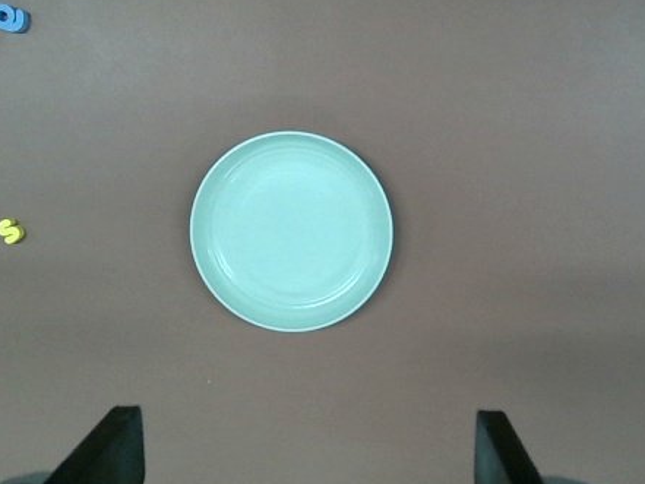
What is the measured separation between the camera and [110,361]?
2.048ft

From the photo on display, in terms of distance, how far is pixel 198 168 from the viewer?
1.890 ft

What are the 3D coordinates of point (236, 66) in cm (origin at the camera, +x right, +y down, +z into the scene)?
(-8.5, -17.3, 55.4)

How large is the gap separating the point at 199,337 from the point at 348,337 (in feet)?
0.52

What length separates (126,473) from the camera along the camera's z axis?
0.15 meters

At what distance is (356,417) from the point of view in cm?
61.3

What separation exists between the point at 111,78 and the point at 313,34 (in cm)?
20.6

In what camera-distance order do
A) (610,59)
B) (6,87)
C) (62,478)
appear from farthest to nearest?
(6,87)
(610,59)
(62,478)

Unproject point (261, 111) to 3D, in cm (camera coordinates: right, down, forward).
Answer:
(-6.0, -12.9, 56.0)

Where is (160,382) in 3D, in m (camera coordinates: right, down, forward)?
(-0.174, 0.151, 0.624)

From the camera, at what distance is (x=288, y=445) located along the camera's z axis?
2.051 ft

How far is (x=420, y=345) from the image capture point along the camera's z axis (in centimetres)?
59.1

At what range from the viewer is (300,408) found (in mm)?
616

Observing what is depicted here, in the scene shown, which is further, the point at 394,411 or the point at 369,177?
the point at 394,411

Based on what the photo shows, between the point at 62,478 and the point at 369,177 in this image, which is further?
the point at 369,177

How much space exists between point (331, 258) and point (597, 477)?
374mm

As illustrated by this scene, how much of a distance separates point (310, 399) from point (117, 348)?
8.41 inches

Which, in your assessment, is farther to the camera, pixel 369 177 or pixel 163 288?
pixel 163 288

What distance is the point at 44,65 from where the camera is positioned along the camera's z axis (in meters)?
0.57

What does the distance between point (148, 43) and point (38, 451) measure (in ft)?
1.51

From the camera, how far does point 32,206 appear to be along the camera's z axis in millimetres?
598

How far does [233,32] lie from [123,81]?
120 mm

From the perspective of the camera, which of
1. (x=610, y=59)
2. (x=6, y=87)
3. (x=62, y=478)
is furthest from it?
(x=6, y=87)
